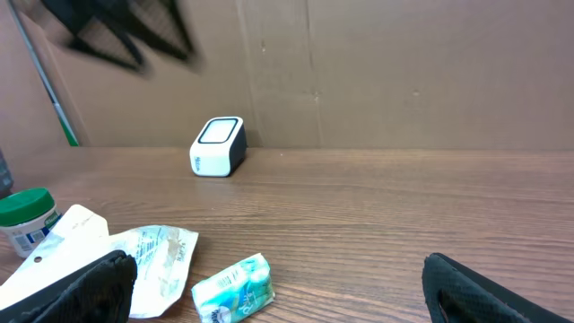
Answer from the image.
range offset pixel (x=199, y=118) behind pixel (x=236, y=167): 119 mm
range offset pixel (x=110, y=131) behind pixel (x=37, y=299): 821 mm
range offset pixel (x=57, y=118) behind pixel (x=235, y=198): 477 mm
